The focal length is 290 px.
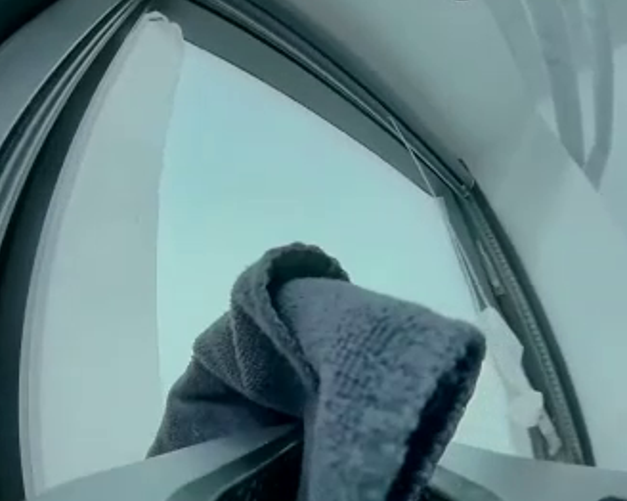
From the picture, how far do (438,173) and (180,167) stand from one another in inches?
23.48

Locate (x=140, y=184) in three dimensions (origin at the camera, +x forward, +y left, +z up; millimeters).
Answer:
(221, 143, 57)

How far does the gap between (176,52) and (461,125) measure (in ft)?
2.274

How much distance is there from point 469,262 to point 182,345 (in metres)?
0.704

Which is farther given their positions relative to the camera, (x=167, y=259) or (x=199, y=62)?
(x=199, y=62)

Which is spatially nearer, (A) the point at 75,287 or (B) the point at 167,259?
(A) the point at 75,287

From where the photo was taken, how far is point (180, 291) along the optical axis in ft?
0.697

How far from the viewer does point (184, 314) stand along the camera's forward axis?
206 millimetres

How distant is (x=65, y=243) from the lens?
144 mm

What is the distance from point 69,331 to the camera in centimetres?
13.1

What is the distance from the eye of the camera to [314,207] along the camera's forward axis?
395 millimetres

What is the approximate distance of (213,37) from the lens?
1.162ft

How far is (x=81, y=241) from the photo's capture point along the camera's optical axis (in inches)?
6.15

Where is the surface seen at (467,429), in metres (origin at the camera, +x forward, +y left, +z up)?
(0.392, -0.258, -0.296)

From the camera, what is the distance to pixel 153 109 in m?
0.264

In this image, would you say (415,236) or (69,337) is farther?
(415,236)

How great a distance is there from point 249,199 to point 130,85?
16.7 centimetres
